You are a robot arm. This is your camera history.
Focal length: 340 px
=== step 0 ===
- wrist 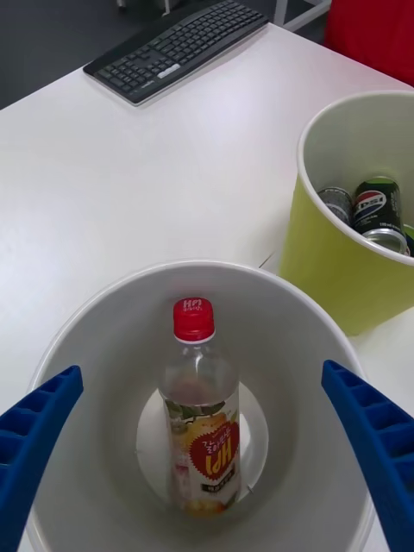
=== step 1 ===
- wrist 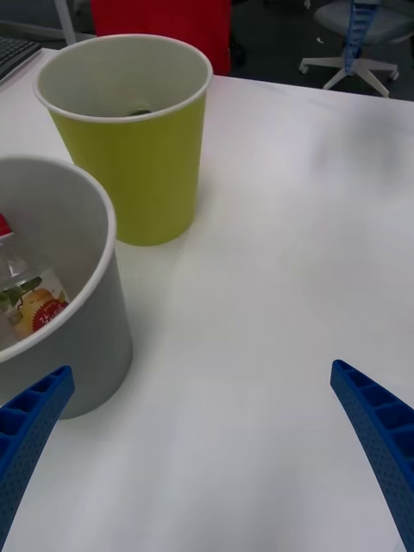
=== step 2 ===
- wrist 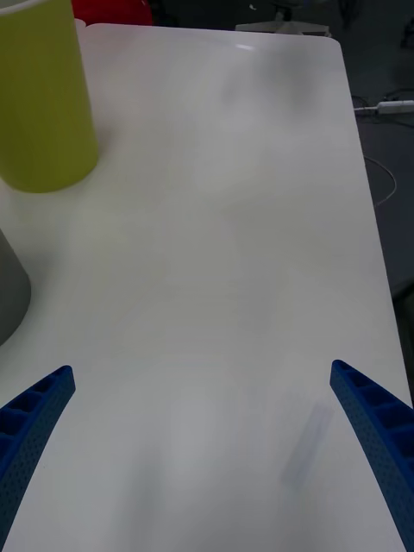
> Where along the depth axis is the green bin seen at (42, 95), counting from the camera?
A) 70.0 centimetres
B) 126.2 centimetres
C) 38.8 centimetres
C) 38.8 centimetres
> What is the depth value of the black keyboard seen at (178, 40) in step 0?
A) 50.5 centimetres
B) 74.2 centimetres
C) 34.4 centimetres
B) 74.2 centimetres
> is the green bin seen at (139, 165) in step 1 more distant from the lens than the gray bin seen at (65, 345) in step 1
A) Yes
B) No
A) Yes
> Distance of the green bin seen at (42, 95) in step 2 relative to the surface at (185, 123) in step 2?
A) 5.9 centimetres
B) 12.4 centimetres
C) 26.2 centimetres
C) 26.2 centimetres
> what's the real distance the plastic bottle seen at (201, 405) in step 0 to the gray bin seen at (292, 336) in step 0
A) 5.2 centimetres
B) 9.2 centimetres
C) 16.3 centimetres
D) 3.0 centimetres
B) 9.2 centimetres
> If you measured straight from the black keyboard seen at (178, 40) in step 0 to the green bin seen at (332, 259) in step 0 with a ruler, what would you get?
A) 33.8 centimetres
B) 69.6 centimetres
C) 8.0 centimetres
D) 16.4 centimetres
B) 69.6 centimetres
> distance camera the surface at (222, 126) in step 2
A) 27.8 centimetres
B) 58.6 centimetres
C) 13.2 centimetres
B) 58.6 centimetres
